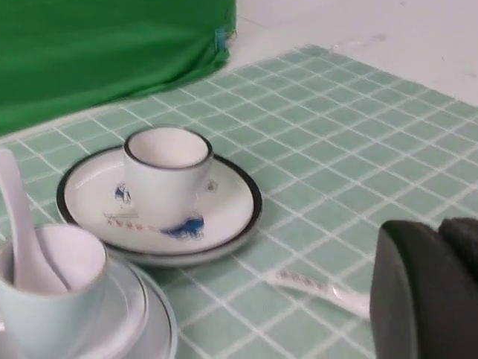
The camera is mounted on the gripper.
Tell me the distance from the viewpoint to the spoon at [36, 278].
(1) 17.9 in (2) 32.5 in
-> 1
need width of the cup at [169, 153]
(1) 8.2 in (2) 2.8 in (3) 5.7 in (4) 4.0 in
-> 2
